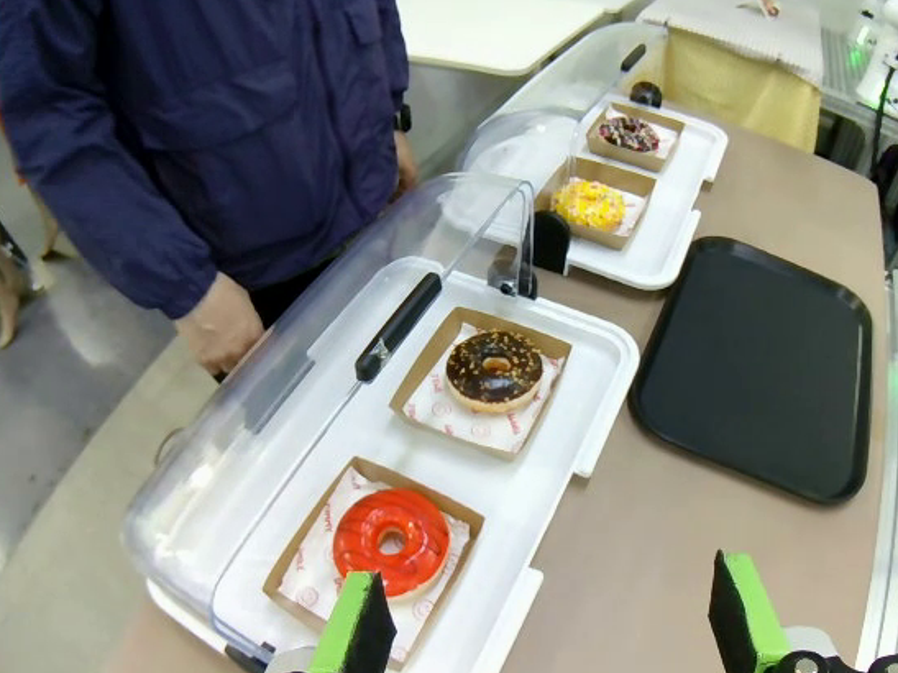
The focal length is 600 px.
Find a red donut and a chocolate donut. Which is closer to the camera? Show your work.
Red donut: at (389, 512), depth ≈ 47.3 cm
Chocolate donut: at (494, 368), depth ≈ 57.4 cm
Comparison: 47.3 < 57.4
Closer to the camera: red donut
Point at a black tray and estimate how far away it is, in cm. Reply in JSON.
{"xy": [754, 379], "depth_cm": 61.4}
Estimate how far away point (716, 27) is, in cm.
114.0
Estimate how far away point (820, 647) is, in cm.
10.0
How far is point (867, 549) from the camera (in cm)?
49.5
